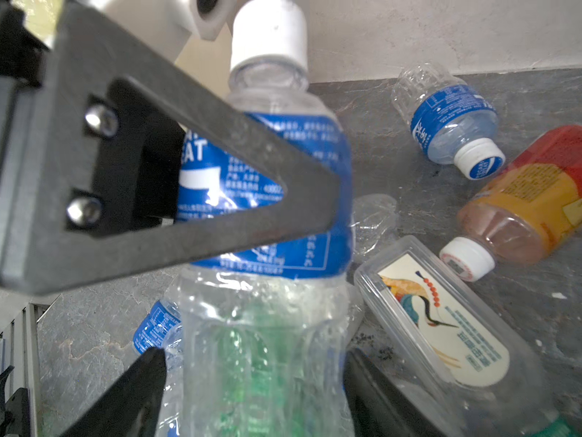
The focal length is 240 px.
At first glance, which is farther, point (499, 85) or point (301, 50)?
point (499, 85)

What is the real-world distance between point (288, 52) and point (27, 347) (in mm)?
642

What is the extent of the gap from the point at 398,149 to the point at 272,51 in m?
0.303

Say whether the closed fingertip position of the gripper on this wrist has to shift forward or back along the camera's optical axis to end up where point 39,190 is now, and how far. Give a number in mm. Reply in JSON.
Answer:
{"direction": "back", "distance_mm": 52}

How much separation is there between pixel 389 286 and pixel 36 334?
628 millimetres

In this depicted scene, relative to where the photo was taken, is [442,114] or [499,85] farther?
[499,85]

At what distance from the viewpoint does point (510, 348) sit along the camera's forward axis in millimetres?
159

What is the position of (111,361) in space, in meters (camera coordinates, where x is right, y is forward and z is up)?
(-0.252, 0.308, -0.189)

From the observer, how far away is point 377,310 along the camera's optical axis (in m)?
0.194

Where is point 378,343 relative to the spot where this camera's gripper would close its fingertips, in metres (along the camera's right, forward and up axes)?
(0.090, 0.135, -0.052)

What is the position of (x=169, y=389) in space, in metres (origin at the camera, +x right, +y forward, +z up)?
(-0.135, 0.252, -0.177)

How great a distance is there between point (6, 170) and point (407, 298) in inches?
8.03

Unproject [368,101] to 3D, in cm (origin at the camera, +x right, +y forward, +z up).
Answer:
(12.3, 42.7, 18.0)

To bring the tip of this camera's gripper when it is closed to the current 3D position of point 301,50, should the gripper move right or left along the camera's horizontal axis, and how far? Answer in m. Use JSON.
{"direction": "right", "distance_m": 0.019}

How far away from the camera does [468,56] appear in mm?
390

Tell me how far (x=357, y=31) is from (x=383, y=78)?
0.086 meters

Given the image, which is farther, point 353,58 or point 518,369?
point 353,58

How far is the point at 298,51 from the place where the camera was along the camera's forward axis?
3.34 inches

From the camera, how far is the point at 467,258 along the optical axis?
8.17 inches

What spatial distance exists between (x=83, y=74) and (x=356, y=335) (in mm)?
252

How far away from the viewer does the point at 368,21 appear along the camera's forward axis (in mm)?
419

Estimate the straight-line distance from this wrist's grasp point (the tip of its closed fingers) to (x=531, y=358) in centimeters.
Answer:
16.0

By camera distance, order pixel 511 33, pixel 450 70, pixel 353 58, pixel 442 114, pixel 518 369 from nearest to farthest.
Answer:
pixel 518 369 < pixel 442 114 < pixel 511 33 < pixel 450 70 < pixel 353 58

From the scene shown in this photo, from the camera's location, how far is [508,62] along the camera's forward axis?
37.5 cm

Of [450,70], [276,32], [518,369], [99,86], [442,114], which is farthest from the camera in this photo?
[450,70]

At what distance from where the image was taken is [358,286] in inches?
8.33

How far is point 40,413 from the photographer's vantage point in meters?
0.298
